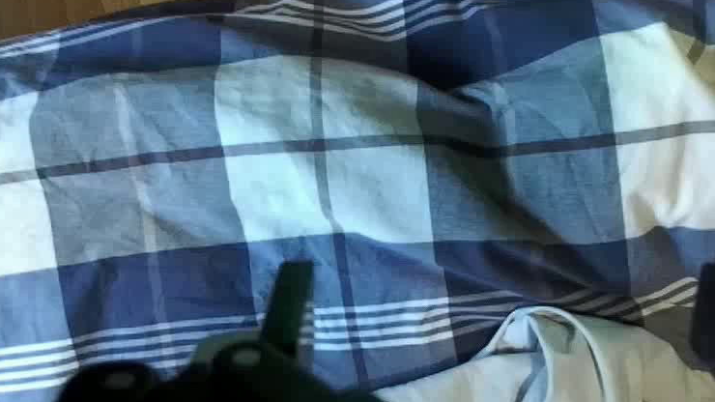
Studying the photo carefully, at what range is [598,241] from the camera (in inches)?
20.99

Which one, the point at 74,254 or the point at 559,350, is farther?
the point at 74,254

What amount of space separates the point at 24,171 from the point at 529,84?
404mm

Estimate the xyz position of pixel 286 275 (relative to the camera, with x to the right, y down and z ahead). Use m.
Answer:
(-0.015, 0.016, 0.147)

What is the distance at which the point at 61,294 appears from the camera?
579 millimetres

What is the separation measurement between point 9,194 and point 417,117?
333mm

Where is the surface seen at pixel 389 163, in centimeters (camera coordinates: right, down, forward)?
(2.4, -2.8, 52.6)

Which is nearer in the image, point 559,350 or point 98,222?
point 559,350

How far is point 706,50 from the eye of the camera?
53.7cm

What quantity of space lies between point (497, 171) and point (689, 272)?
168 millimetres

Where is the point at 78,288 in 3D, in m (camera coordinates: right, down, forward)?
(-0.227, 0.071, 0.578)

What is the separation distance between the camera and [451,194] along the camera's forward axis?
0.524 meters

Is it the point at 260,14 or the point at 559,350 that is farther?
the point at 260,14

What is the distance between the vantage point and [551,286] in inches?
21.07

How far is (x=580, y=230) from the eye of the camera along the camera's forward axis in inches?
20.95

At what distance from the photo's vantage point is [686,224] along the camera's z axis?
20.72 inches

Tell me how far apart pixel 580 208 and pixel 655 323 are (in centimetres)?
11.2

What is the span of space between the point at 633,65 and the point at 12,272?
51.2 centimetres

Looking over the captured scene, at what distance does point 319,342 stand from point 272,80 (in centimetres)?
21.0

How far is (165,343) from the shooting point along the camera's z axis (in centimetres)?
58.0

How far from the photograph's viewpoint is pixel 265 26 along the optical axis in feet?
1.881
